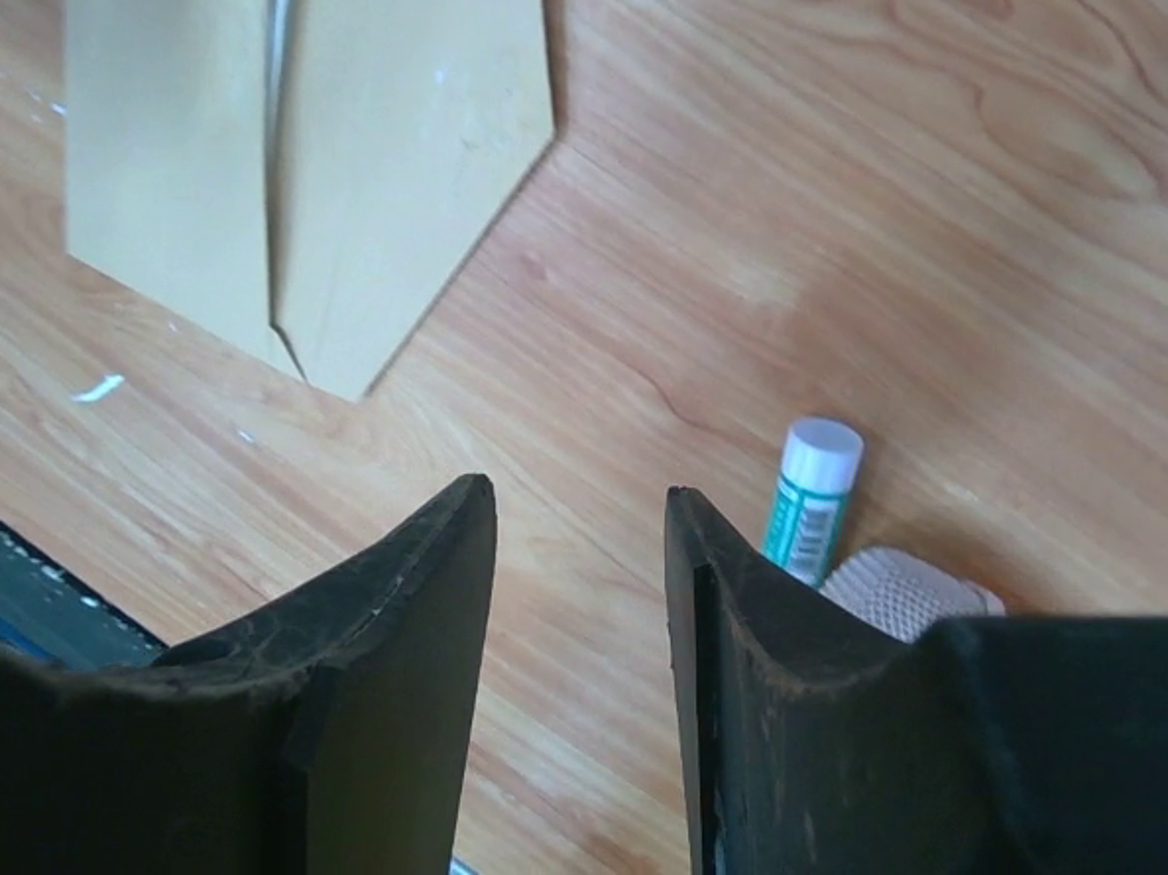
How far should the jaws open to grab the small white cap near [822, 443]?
about 19mm
